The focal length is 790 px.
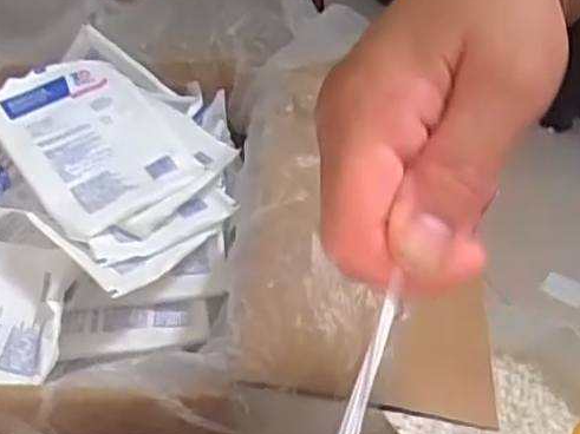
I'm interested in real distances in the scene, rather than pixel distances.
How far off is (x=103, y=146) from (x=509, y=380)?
57.2 centimetres

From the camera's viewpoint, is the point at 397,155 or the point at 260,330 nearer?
the point at 397,155

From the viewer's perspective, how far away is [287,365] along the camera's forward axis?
1.800ft

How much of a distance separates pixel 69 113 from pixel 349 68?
1.718ft

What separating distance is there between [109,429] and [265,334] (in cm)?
12.9

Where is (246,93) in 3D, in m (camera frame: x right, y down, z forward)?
(-0.046, -0.131, 0.836)

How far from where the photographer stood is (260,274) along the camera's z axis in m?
0.576

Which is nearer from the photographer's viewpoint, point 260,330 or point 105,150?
point 260,330

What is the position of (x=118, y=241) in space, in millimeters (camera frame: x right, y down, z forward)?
(-140, 20, 639)

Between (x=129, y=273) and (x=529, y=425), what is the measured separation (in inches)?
21.21

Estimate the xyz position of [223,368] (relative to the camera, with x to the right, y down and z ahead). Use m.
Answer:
(-0.046, 0.105, 0.540)

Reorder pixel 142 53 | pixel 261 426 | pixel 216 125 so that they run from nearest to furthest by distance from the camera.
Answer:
pixel 261 426, pixel 216 125, pixel 142 53

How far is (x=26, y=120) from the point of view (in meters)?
0.679

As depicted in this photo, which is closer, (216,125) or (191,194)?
(191,194)

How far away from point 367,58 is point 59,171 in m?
0.497

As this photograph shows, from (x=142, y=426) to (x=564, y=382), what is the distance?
598mm

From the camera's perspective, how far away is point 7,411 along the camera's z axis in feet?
1.834

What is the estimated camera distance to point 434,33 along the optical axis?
22.0 cm

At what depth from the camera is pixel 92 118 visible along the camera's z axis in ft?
2.299

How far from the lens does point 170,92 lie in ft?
2.771

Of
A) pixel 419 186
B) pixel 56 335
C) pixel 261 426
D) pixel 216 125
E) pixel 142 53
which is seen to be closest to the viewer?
pixel 419 186

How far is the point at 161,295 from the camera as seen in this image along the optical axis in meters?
0.686

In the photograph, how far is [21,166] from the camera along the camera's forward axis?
0.660 metres
